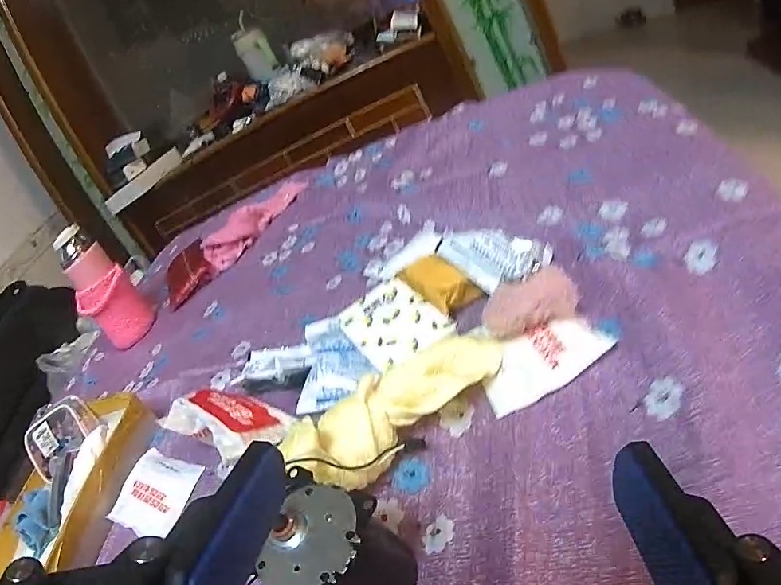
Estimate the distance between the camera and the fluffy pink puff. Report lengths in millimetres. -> Roughly 276 mm.
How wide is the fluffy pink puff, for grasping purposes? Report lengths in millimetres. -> Around 29 mm across.
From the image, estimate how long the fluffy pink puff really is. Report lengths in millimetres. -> My estimate is 61 mm.
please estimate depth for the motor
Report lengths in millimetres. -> 172 mm.
